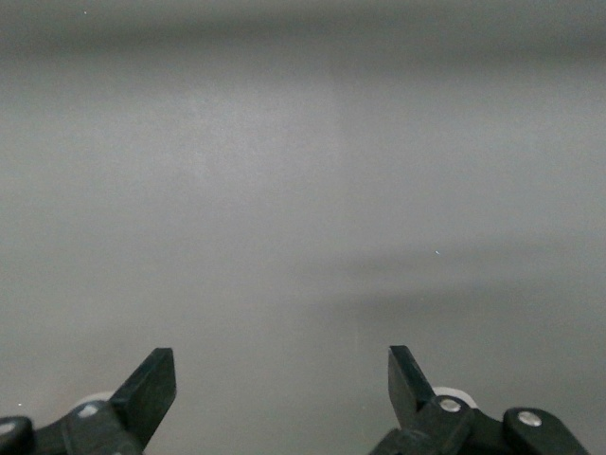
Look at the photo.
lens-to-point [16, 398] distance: 60.1 cm
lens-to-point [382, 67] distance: 53.1 cm
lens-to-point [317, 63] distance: 53.0 cm
